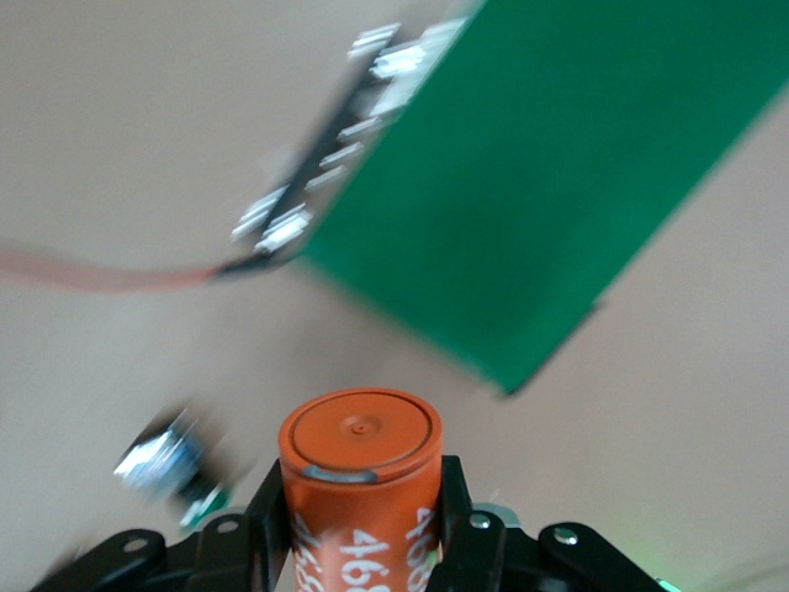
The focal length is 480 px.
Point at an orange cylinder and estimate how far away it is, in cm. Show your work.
Position in the image: (360, 449)
Opposite edges: (285, 489), (439, 489)
Span in pixels = 439 - 285 = 154 px
Physical span ≈ 4.1 cm
Distance from the camera = focal length · physical span / span in pixels = 480 · 4.1 / 154 = 12.8 cm
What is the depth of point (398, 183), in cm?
23.4
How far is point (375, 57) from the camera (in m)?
0.239
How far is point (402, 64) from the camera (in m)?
0.242
